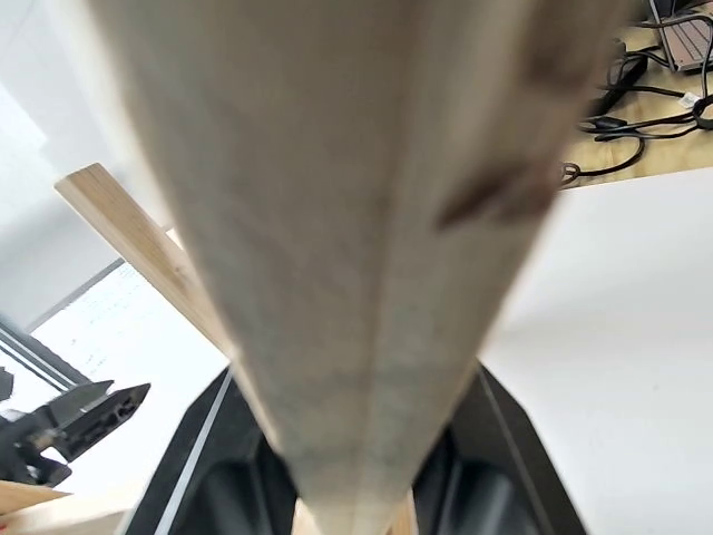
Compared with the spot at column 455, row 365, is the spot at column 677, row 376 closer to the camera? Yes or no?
No.
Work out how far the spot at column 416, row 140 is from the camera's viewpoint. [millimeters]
~36 millimetres.
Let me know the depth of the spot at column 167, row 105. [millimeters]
~35 millimetres.
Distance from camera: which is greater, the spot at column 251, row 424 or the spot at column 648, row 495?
The spot at column 648, row 495.
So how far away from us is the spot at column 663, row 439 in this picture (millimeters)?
~182 millimetres.
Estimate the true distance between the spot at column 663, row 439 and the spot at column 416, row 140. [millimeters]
~238 millimetres.
